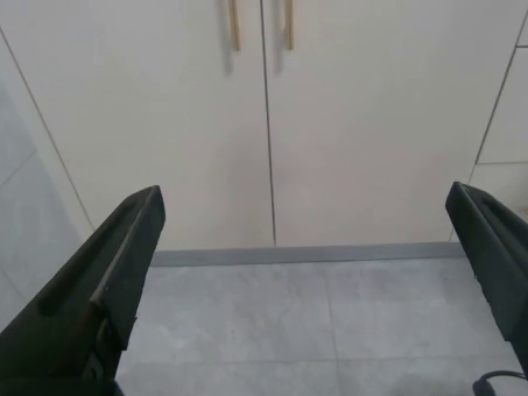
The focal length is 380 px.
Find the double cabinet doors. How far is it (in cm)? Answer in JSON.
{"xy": [259, 117], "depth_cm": 70.0}
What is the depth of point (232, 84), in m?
0.657
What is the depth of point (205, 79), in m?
0.650
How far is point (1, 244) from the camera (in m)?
0.623
